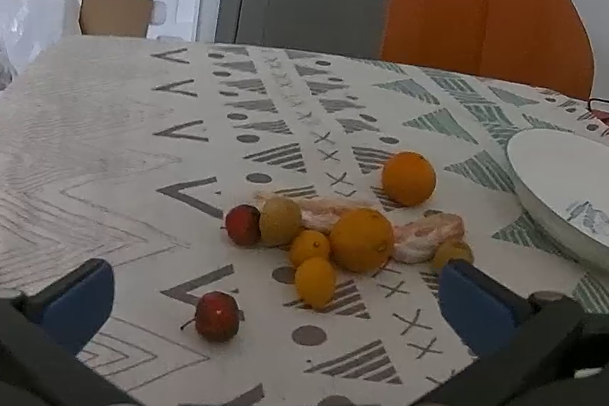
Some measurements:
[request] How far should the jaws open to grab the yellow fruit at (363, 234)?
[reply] 1.5 inches
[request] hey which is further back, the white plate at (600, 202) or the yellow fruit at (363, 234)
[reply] the white plate
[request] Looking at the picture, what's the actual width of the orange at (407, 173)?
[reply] 1.7 inches
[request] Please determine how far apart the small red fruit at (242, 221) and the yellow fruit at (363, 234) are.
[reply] 2.9 inches
